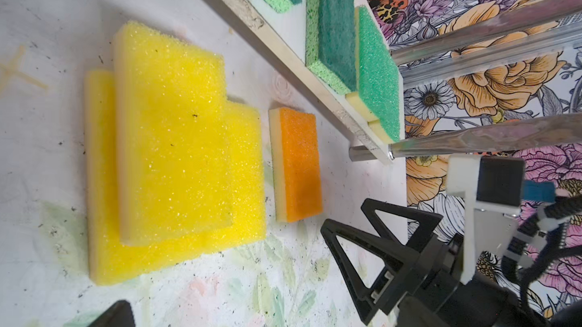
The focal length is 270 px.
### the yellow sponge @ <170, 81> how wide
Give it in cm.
about 6.6 cm

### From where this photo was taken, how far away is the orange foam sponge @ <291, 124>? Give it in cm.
about 30.2 cm

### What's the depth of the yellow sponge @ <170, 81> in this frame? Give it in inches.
about 6.4 in

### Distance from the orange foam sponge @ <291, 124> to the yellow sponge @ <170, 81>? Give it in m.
about 0.162 m

